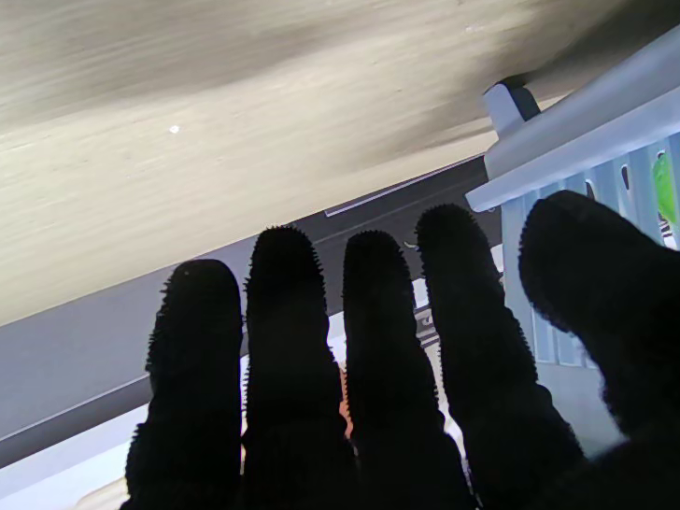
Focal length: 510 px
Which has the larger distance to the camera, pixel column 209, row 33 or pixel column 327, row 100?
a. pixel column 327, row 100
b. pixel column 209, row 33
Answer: a. pixel column 327, row 100
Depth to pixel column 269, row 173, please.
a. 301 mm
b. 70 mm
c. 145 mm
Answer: a. 301 mm
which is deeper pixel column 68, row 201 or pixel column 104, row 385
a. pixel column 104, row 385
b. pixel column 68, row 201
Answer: a. pixel column 104, row 385
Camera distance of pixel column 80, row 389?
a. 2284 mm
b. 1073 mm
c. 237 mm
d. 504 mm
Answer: d. 504 mm
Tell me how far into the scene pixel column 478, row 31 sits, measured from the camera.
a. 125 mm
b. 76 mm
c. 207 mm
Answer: c. 207 mm
